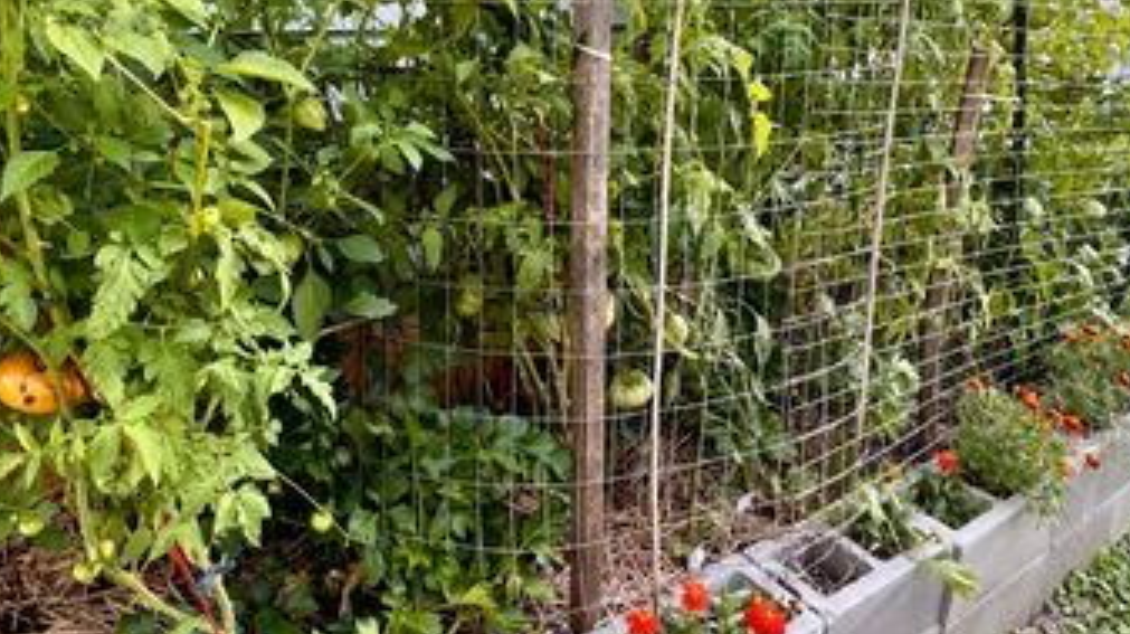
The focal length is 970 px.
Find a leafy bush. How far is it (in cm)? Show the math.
Position in the image: (1010, 447)
Endpoints: (964, 400), (1057, 498)
Apparent size = √((1057 - 964)² + (498 - 400)²) = 135 px
Physical size ≈ 25.4 cm
Depth = focal length × physical size / apparent size = 970 × 25.4 / 135 = 182.5 cm
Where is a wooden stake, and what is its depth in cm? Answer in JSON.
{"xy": [588, 88], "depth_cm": 129.9}
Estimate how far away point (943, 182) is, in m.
1.94
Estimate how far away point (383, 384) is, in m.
1.52
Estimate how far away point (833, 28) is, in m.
1.75
